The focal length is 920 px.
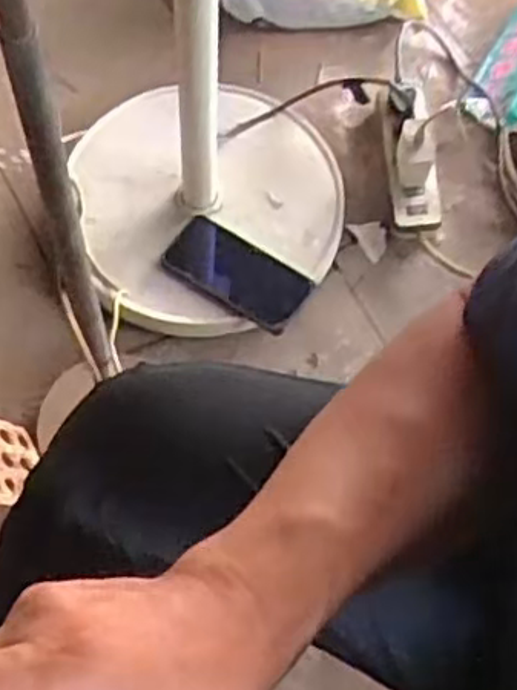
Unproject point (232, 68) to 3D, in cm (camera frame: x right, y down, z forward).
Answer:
(-3.6, -34.4, 118.5)

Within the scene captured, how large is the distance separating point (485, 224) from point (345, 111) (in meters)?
0.209

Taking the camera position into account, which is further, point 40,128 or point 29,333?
point 29,333

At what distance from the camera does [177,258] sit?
1012mm

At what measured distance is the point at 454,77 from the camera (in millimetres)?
1202

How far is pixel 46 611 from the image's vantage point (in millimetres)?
290

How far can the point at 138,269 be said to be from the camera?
1024 millimetres

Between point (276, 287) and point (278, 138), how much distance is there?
199mm

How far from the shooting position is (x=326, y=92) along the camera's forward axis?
112.3 cm

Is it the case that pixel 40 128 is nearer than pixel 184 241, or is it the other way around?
pixel 40 128

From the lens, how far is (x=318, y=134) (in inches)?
43.84

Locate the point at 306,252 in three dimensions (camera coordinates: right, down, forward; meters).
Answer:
(0.050, -0.100, 1.029)

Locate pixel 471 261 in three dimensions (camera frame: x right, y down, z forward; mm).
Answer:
(236, -91, 1072)

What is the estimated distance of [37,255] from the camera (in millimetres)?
1056

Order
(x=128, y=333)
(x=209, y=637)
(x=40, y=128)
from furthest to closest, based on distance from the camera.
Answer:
(x=128, y=333) > (x=40, y=128) > (x=209, y=637)

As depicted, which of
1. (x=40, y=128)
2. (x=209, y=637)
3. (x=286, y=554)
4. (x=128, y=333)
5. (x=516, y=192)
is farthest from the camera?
(x=516, y=192)

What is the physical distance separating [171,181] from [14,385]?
30.1 cm

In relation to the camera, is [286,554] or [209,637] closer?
[209,637]

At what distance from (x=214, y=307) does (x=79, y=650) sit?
73.5cm

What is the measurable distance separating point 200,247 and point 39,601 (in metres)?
0.753

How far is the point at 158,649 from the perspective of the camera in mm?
290

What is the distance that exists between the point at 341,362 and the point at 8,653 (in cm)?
77.0

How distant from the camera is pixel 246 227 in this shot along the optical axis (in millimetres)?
1040
